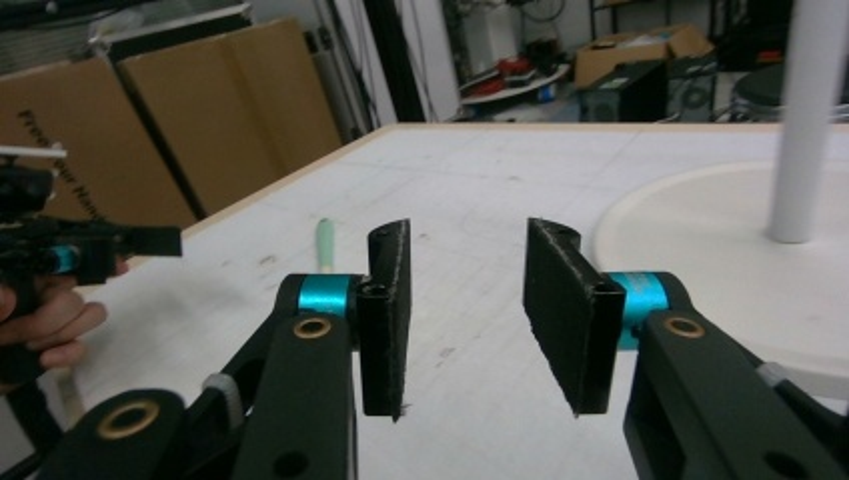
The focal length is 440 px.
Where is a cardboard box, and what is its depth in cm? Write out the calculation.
Location: (229, 93)
Opposite edges: (164, 139), (311, 62)
Size in the image = √((311 - 164)² + (139 - 62)²) = 166 px
Real size ≈ 73.0 cm
Depth = focal length × real size / size in the image = 440 × 73.0 / 166 = 193.5 cm
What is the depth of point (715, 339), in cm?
6.3
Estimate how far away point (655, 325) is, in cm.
6.6
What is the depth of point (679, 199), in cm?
30.2
